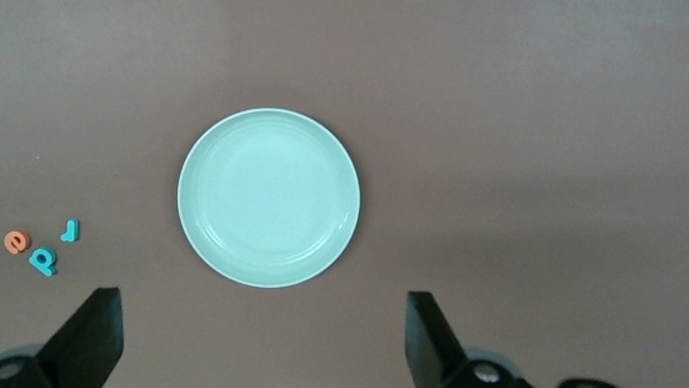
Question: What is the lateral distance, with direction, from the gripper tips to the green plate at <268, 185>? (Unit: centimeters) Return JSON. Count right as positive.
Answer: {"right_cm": -2.2}

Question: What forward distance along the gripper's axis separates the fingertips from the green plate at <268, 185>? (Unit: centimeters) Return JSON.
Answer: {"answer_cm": 37.8}

